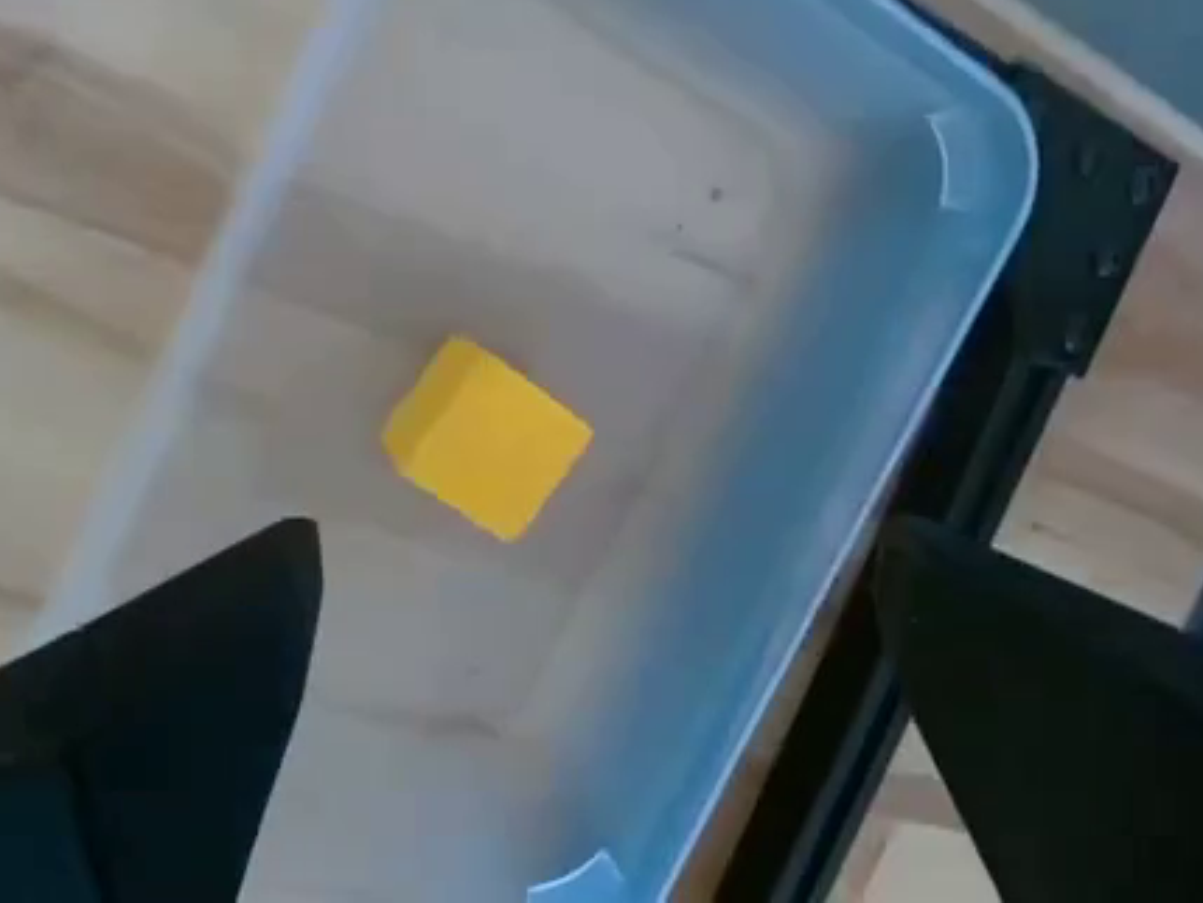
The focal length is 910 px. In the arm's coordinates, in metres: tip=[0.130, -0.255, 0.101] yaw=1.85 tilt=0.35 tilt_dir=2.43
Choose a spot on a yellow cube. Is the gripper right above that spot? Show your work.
Yellow cube: at (483, 441)
Going straight down, the gripper lands at: (456, 441)
Gap right in the picture ≈ 0.006 m
Gap up in the picture ≈ -0.001 m
Picture right, in the arm's axes = (cos(yaw), sin(yaw)) = (cos(1.85), sin(1.85)) = (-0.276, 0.961)
Picture up, in the arm's axes = (-sin(yaw), cos(yaw)) = (-0.961, -0.276)
Move = gap right * picture right + gap up * picture up = 0.006 * (-0.276, 0.961) + (-0.001) * (-0.961, -0.276) = (-0.001, 0.006) m
Target = tip + move = (0.130, -0.255) + (-0.001, 0.006) = (0.129, -0.249) m
Length of the move = sqrt((-0.001)^2 + 0.006^2) = 0.006 m
Lined up (within 0.02 m)? 0.006 < 0.02, so yes
